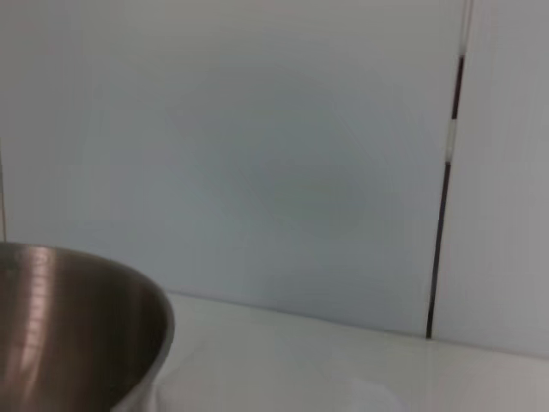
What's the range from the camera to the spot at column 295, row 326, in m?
About 0.414 m.

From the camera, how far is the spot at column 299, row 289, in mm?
Roughly 418 mm from the viewpoint.

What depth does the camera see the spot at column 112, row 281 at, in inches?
The spot at column 112, row 281 sits about 9.4 in away.

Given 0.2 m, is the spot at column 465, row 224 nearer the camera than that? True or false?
False

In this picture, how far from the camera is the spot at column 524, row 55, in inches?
Approximately 13.1 in.

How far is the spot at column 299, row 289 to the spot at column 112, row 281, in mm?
They're about 204 mm apart.

